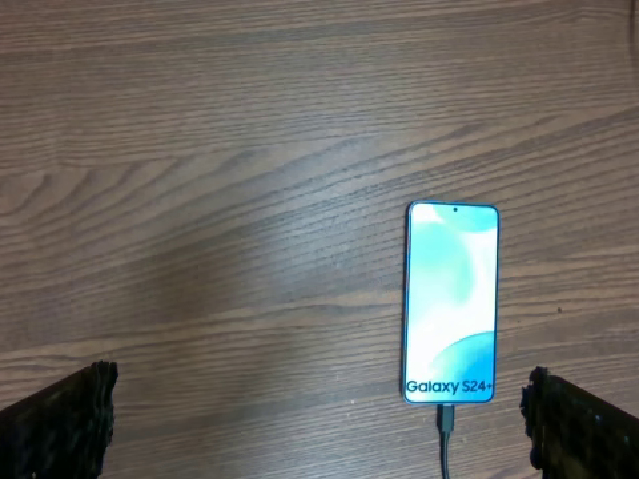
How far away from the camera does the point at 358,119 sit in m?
0.341

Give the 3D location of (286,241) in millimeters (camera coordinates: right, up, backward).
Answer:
(-25, -2, -331)

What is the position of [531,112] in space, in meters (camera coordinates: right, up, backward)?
(0.179, 0.107, -0.360)

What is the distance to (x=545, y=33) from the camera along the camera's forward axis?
14.32 inches

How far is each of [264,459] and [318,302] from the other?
0.124m

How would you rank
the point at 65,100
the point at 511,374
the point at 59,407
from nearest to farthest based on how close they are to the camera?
the point at 59,407 → the point at 65,100 → the point at 511,374

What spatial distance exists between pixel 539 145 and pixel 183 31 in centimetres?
30.1

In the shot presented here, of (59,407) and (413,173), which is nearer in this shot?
(59,407)

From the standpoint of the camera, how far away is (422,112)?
348 mm

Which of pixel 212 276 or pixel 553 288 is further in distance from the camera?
pixel 553 288

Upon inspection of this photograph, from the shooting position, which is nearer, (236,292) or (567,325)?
(236,292)

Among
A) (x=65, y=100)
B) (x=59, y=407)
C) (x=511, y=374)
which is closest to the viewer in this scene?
(x=59, y=407)

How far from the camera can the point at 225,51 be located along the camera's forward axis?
0.330 metres

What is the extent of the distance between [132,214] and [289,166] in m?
0.121

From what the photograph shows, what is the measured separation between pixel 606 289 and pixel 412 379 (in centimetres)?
18.9

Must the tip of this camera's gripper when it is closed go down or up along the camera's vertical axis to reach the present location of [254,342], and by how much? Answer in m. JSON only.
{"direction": "down", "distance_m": 0.043}

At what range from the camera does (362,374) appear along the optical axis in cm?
33.5

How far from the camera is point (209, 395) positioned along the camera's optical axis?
12.62 inches

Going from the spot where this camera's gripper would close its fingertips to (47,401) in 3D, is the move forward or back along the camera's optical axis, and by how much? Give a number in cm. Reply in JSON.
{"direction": "back", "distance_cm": 2.1}

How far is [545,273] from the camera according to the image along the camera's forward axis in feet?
1.169

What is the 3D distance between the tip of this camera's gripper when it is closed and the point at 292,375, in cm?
24.4

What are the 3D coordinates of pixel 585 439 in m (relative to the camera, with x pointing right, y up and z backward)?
(0.049, -0.037, -0.078)

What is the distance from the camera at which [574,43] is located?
1.203 ft

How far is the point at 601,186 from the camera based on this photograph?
1.198 feet

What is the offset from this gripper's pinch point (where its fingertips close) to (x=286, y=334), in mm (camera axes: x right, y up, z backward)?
(-25, -38, -234)

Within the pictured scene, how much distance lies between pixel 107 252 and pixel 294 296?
0.459 feet

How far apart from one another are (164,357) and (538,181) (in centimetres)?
32.9
